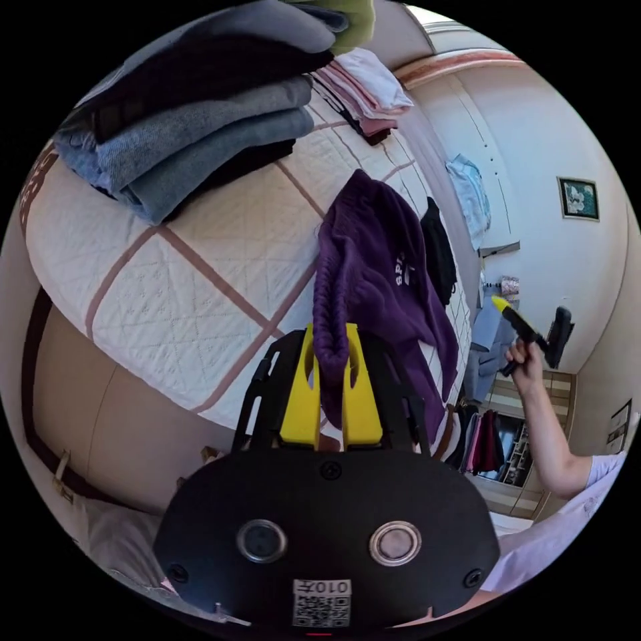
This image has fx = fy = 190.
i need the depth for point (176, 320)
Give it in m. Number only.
0.153
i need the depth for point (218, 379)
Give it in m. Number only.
0.189
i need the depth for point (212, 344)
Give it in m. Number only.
0.179
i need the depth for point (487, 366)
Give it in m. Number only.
2.606
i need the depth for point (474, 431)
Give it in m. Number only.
0.636
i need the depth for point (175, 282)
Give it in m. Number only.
0.146
